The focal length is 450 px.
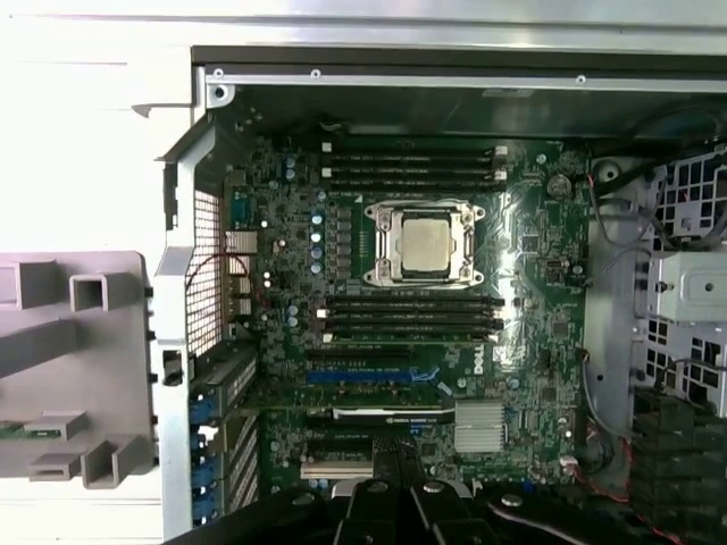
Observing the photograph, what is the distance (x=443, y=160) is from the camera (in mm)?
380

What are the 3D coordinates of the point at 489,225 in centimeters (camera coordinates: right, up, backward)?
(10.8, 4.5, -38.6)

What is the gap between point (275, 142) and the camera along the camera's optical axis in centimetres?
37.9

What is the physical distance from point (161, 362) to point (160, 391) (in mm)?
15

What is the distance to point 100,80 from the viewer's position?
38.4cm

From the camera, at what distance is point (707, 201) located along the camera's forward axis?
1.100ft

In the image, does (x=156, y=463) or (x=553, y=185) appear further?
(x=156, y=463)

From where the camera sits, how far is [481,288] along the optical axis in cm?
39.0

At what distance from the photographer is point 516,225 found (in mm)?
387

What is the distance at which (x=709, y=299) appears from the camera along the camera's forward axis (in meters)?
0.310

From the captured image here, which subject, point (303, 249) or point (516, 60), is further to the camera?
point (303, 249)

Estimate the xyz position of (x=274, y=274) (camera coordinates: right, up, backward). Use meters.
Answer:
(-0.077, 0.003, -0.386)

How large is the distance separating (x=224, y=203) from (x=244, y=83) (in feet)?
0.455

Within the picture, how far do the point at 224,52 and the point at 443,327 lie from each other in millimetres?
265

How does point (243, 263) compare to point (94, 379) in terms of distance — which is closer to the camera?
point (243, 263)

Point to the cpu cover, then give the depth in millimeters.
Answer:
(424, 208), 380 millimeters

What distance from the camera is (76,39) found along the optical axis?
0.377 m

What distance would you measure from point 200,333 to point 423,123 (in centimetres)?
22.6
